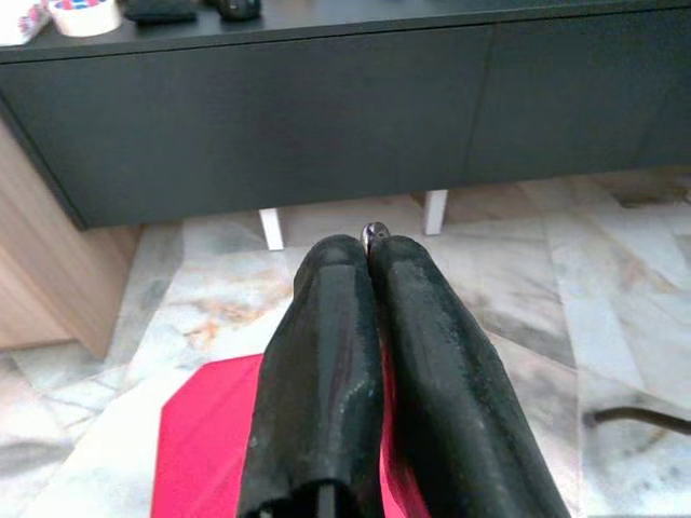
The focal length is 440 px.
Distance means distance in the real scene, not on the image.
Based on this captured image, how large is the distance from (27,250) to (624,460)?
1.04 meters

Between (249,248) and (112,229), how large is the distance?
0.31 m

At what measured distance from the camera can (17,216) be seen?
0.68 meters

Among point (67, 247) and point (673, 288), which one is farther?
point (673, 288)

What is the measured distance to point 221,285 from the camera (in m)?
1.00

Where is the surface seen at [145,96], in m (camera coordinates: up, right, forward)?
(0.245, -0.307, 0.674)

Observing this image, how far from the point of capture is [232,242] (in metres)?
1.10

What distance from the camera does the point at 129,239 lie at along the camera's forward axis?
1050mm

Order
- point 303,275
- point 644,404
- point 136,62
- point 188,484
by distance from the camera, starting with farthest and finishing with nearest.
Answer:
point 644,404
point 136,62
point 188,484
point 303,275

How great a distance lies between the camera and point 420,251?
80 mm

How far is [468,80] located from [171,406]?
65.8cm

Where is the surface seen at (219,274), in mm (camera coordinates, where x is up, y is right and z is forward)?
(-48, -290, 1027)

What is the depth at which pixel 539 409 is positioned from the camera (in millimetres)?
789

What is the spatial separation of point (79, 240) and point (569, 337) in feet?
3.26

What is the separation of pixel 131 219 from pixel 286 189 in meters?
0.30

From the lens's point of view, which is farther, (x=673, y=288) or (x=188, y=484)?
(x=673, y=288)

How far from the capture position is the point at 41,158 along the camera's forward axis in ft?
2.36

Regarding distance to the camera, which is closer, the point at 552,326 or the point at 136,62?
the point at 136,62

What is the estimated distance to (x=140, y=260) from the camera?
41.93 inches

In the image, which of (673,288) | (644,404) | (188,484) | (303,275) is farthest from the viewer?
(673,288)

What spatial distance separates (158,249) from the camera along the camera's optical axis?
1089mm

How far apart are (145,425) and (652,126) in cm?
112.8

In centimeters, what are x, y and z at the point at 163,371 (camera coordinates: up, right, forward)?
(-23.3, -35.5, 86.2)
